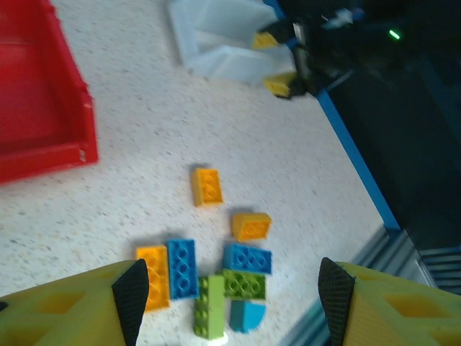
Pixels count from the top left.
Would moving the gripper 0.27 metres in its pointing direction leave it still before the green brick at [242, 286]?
No
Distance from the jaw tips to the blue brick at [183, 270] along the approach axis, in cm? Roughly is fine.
The forward distance from the fingertips along the gripper's pointing direction to the blue brick at [183, 270] is 16 centimetres.
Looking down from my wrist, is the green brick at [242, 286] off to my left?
No
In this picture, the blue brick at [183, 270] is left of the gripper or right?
With the gripper as reference, the blue brick at [183, 270] sits to the left.
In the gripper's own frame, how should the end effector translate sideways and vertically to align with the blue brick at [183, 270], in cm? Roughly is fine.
To line the gripper up with the blue brick at [183, 270] in its own frame, it should move 6 centimetres to the left and 17 centimetres down.
